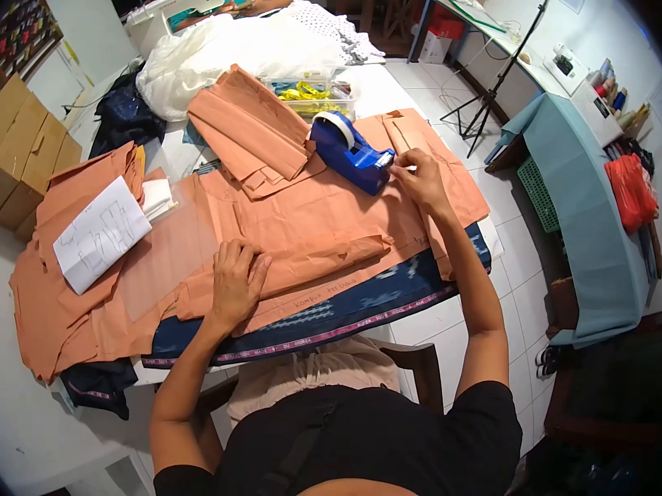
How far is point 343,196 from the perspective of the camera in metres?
0.44

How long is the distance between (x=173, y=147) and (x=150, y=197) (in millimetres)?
142

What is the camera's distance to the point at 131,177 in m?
0.39

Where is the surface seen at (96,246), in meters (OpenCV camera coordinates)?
(-0.422, -0.003, 0.313)

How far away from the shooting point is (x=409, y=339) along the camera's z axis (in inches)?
42.81

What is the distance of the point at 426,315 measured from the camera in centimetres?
110.8

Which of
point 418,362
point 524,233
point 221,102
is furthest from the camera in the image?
point 524,233

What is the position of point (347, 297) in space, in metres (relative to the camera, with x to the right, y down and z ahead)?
(0.026, 0.079, 0.396)

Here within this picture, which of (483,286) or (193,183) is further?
(193,183)

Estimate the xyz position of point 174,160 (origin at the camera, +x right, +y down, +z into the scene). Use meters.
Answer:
(-0.340, -0.193, 0.455)

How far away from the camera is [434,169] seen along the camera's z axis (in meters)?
0.35

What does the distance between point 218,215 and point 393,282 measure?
324 mm

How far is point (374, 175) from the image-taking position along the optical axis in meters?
0.42

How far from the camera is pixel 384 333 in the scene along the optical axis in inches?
43.11

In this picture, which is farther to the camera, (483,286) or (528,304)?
(528,304)

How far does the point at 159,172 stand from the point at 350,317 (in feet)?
1.58

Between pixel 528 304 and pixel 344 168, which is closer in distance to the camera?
pixel 344 168

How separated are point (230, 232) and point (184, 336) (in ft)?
0.65

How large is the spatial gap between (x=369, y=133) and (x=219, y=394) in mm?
716

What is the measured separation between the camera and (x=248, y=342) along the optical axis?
0.37 metres

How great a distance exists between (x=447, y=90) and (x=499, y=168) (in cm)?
82.4

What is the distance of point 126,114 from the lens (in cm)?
42.0

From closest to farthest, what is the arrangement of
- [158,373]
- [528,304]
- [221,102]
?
1. [158,373]
2. [221,102]
3. [528,304]
